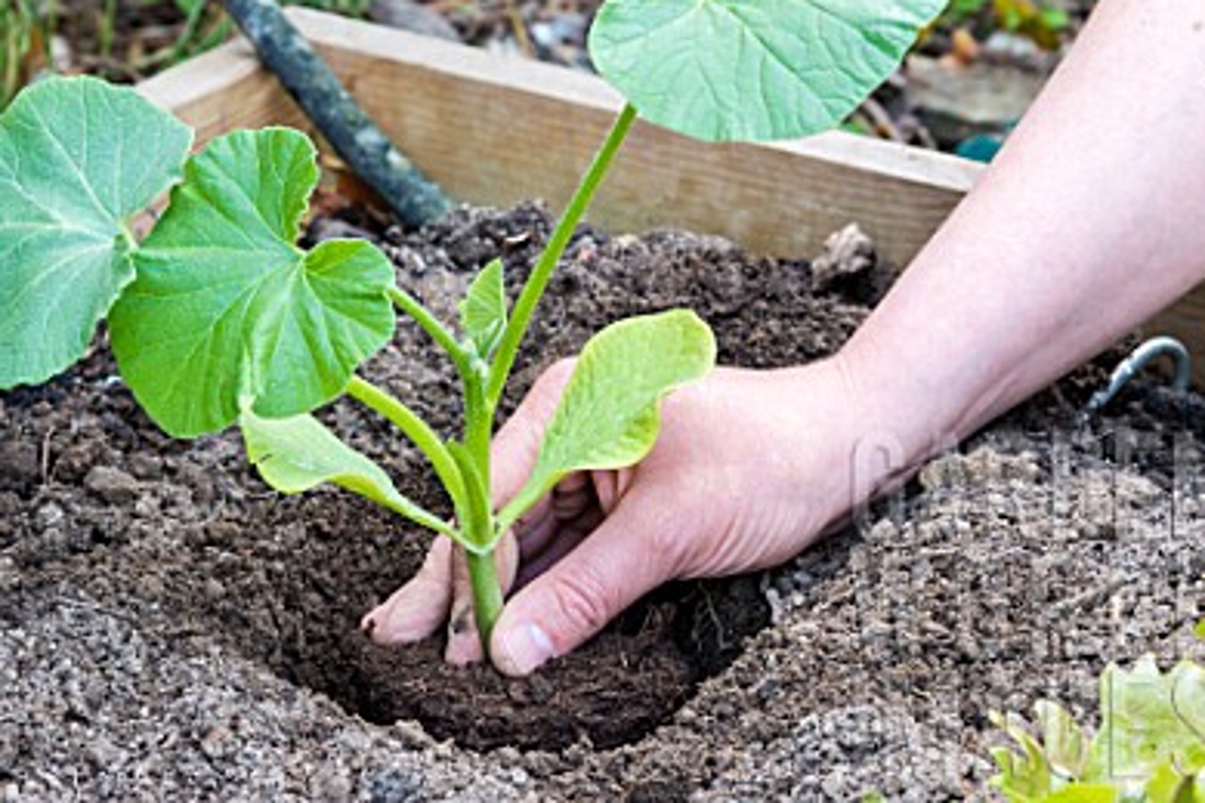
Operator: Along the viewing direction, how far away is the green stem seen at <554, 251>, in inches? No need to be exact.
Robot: 37 in
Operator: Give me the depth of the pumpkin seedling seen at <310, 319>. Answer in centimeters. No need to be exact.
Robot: 90 cm
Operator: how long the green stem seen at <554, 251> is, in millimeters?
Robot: 97 mm
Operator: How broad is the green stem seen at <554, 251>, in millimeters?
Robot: 5 mm
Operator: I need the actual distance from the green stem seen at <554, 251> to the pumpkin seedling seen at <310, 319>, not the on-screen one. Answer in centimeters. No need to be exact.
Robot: 8 cm
